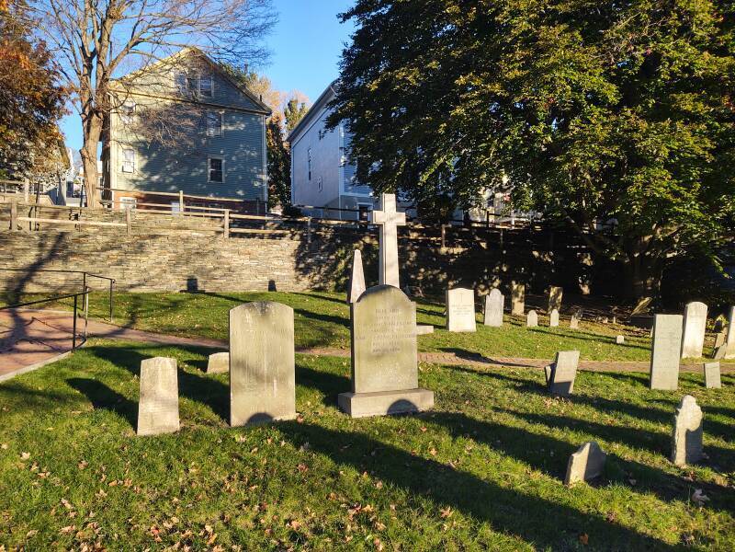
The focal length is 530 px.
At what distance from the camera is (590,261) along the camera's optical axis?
28.7 metres

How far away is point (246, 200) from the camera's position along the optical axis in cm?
3375

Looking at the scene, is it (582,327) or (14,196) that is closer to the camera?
(582,327)

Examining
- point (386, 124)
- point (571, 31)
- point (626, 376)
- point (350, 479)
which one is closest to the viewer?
point (350, 479)

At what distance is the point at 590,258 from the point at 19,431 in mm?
27885

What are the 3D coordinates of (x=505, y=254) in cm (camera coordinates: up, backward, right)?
(109, -2680, 698)

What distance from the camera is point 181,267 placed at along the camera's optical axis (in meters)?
20.4

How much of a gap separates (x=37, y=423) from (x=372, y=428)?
3.99 metres

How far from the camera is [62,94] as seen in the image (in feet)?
80.0

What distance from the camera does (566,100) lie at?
52.5 ft

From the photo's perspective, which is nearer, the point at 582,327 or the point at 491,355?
the point at 491,355

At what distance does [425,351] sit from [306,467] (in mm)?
6624

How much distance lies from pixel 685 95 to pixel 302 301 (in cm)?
1361

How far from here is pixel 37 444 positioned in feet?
18.8

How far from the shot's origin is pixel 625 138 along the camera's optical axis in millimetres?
15570

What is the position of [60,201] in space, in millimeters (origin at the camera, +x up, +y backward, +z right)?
(5067, -35906, -20797)

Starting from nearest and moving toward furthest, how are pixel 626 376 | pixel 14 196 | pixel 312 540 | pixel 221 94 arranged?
pixel 312 540 < pixel 626 376 < pixel 14 196 < pixel 221 94

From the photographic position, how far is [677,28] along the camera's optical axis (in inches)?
632

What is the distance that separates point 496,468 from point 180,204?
2264cm

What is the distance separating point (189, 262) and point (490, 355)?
13.2m

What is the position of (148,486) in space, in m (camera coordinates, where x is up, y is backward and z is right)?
(-1.98, -5.01, -2.07)

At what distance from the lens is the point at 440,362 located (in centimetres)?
1070
